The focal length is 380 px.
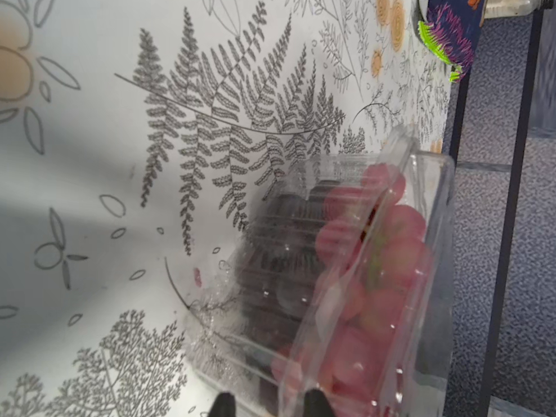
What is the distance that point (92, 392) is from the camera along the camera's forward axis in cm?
11.2

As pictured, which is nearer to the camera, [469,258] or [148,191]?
[148,191]

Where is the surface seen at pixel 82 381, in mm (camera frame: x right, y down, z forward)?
(-56, 46, 109)

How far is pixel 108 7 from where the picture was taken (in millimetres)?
98

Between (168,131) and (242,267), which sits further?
(242,267)

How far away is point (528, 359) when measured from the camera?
20.86 inches

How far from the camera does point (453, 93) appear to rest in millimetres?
611

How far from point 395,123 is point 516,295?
356mm

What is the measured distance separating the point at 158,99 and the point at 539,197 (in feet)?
1.91

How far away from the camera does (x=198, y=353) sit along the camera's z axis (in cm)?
15.0

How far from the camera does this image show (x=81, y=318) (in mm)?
105

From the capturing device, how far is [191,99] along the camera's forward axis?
129 mm

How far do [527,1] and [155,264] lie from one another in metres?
0.55

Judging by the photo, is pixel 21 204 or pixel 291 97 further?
pixel 291 97

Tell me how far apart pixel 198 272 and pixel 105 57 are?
0.08 m

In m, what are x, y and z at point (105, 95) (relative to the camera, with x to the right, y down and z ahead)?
(-0.048, -0.029, 0.102)

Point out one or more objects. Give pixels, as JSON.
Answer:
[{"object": "clear clamshell container", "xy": [430, 230]}]

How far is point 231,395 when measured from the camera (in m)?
0.09
